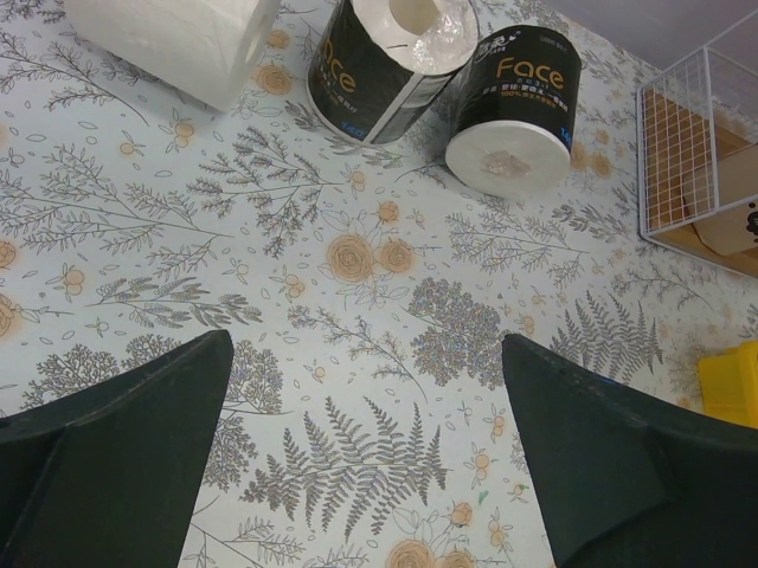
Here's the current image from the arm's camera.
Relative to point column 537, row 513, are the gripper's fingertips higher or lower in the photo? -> The gripper's fingertips are higher in the photo.
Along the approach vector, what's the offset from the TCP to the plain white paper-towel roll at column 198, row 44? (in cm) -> Measured along the approach axis, the fingertips are short of the plain white paper-towel roll at column 198, row 44 by 20.4 centimetres.
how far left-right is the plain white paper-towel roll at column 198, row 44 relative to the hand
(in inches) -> Seen from the wrist camera, the plain white paper-towel roll at column 198, row 44 is offset from the fingertips by 4.0 inches left.
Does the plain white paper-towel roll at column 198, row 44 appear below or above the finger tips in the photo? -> In the photo, the plain white paper-towel roll at column 198, row 44 is above the finger tips.
